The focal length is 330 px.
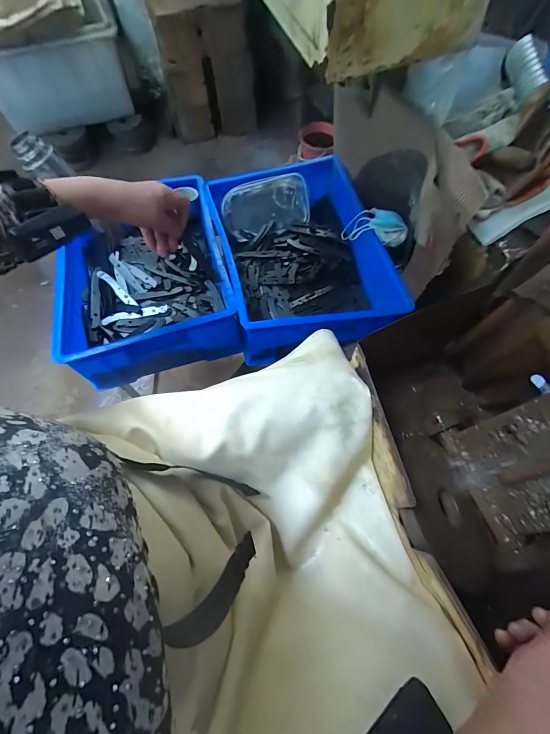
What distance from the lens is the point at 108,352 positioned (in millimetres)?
538

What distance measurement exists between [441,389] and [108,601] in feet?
2.012

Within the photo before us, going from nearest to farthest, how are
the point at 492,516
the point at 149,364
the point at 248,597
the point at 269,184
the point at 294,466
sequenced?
the point at 248,597 < the point at 294,466 < the point at 492,516 < the point at 149,364 < the point at 269,184

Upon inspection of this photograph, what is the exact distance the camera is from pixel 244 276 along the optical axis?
713mm

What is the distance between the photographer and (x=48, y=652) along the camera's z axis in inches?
5.64

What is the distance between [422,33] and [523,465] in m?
0.532

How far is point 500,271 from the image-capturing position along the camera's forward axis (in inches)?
19.40

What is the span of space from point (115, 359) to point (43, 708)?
0.491 meters

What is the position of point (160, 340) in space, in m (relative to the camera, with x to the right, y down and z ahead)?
(-0.190, -0.043, 0.551)

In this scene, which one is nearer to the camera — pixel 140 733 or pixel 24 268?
pixel 140 733

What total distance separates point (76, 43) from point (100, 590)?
6.777 feet

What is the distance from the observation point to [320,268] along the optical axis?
0.723m

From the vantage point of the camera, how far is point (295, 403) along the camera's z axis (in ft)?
1.330

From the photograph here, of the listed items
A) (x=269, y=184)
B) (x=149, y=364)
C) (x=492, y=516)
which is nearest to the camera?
(x=492, y=516)

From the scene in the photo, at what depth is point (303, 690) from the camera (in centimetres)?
31.5

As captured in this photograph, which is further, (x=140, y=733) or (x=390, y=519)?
(x=390, y=519)

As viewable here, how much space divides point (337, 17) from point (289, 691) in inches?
26.22

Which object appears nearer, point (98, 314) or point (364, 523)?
point (364, 523)

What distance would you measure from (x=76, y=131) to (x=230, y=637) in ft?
7.758

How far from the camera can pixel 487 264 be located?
1.650 feet

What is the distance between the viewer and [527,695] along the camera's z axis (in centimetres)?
25.2

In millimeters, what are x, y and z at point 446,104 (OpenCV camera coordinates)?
(235, -359, 456)

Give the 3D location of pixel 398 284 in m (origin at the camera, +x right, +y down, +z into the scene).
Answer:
(0.224, -0.150, 0.607)
